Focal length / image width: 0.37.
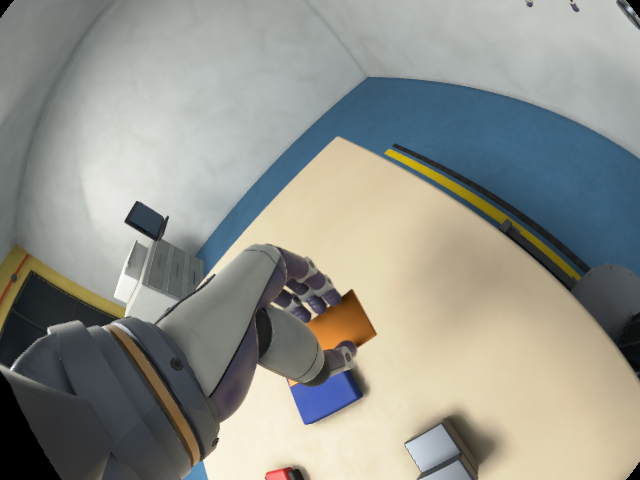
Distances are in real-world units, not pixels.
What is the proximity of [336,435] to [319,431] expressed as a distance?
0.033 meters

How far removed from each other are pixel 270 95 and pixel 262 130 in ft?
1.546

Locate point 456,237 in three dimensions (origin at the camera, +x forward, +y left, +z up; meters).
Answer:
(0.316, -0.208, 0.004)

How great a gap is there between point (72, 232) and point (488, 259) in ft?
14.619

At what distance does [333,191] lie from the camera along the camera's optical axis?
1.821 feet

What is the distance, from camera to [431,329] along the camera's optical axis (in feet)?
0.914

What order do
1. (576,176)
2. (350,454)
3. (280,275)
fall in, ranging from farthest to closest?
(576,176)
(350,454)
(280,275)

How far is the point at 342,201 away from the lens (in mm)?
517

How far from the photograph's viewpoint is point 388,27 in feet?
5.055

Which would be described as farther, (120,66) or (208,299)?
(120,66)

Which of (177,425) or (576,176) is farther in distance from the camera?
(576,176)

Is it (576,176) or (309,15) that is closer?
(576,176)

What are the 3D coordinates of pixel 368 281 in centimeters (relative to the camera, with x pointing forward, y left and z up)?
(38.0, -8.1, -6.9)

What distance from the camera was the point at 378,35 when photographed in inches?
69.16

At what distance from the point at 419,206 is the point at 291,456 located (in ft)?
1.641

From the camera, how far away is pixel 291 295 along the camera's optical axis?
0.204 m

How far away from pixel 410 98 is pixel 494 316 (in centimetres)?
232.4

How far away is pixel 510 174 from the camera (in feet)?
3.261

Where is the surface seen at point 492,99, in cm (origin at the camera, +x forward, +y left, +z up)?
(126.2, -136.4, 111.1)

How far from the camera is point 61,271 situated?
2280 mm

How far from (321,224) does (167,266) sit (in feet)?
8.217

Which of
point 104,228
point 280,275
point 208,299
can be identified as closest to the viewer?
point 208,299

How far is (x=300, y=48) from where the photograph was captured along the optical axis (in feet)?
7.312
